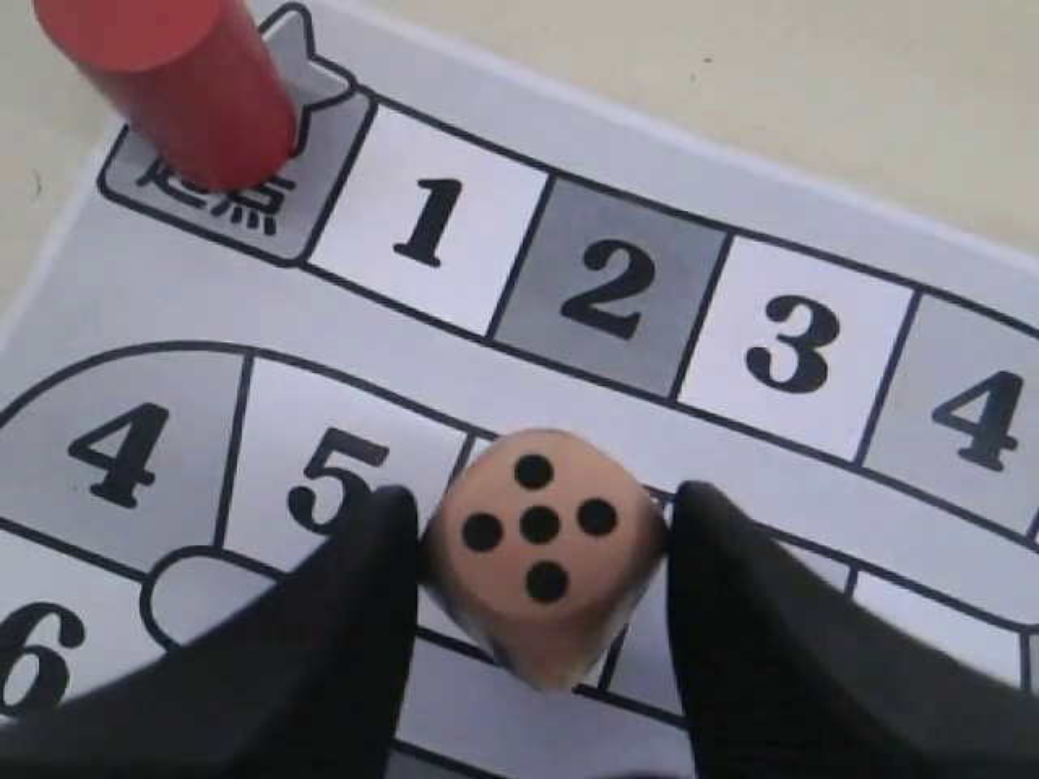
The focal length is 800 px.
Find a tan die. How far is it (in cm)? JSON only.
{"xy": [543, 542], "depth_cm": 10.5}
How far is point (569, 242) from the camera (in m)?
0.194
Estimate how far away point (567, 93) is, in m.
0.201
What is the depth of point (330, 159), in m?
0.195
